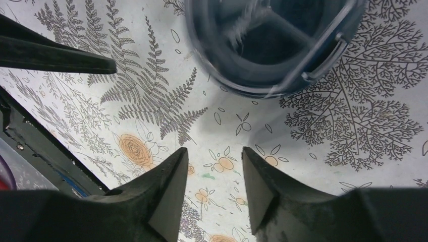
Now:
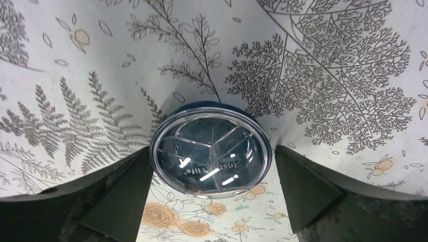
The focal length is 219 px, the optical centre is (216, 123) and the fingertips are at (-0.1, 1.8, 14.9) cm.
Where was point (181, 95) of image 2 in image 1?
[177, 35]
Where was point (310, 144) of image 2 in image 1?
[288, 135]
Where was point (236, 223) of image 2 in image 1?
[200, 190]
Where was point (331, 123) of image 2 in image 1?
[316, 119]
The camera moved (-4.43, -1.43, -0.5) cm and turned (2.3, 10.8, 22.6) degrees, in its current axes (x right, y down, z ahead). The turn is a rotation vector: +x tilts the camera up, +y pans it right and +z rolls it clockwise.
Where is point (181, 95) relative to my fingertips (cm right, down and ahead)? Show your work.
Same point in image 1: (177, 35)
Lens distortion: small
Without the rotation = (177, 35) rotated by (-2.3, -10.8, -22.6) degrees = (103, 70)
Parallax in x = 103 - 181 = -78 px
Pixels from centre = 103 - 216 = -113 px
Depth = (focal length * move right - pixels from centre * move ahead) / parallax = (219 * (-4.43) - (-113) * (-0.5)) / (-78) = (-970.17 - 56.5) / (-78) = -1026.67 / (-78) = 13.2 cm
Right of the camera = (x - centre x) * depth / focal length = (181 - 216) * 13.2 / 219 = -2.1 cm
Down from the camera = (y - centre y) * depth / focal length = (95 - 123) * 13.2 / 219 = -1.7 cm
Offset = (right, down, depth) - fingertips = (-2.1, -1.7, 13.2) - (-0.1, 1.8, 14.9) = (-2.0, -3.5, -1.7) cm
Is that point where the fingertips would close? no
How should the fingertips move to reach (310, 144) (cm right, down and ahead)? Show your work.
Same point in image 1: (288, 135)
Lens distortion: small
Without the rotation = (288, 135) rotated by (-2.3, -10.8, -22.6) degrees = (246, 123)
Parallax in x = 246 - 310 = -64 px
Pixels from centre = 246 - 216 = 30 px
Depth = (focal length * move right - pixels from centre * move ahead) / parallax = (219 * (-4.43) - 30 * (-0.5)) / (-64) = (-970.17 - (-15)) / (-64) = -955.17 / (-64) = 14.9 cm
Right of the camera = (x - centre x) * depth / focal length = (310 - 216) * 14.9 / 219 = 6.4 cm
Down from the camera = (y - centre y) * depth / focal length = (144 - 123) * 14.9 / 219 = 1.4 cm
Offset = (right, down, depth) - fingertips = (6.4, 1.4, 14.9) - (-0.1, 1.8, 14.9) = (6.5, -0.4, 0.0) cm
Is that point where the fingertips would close? no
